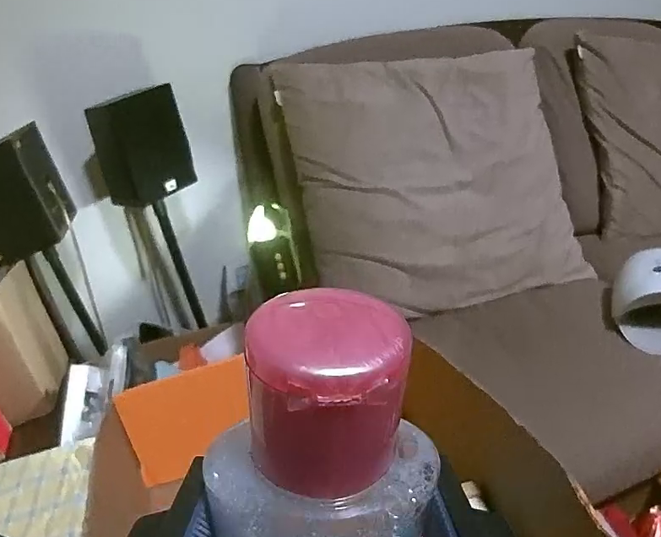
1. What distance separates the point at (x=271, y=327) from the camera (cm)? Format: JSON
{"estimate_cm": 8.0}
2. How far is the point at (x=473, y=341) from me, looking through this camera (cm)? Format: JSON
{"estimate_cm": 80.6}
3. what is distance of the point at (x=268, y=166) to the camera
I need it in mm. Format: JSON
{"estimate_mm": 1107}
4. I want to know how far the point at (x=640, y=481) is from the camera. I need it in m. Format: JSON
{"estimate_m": 0.612}
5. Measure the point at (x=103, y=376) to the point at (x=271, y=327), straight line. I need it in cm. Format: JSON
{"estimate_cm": 84.8}
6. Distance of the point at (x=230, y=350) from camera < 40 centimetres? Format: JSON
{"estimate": false}
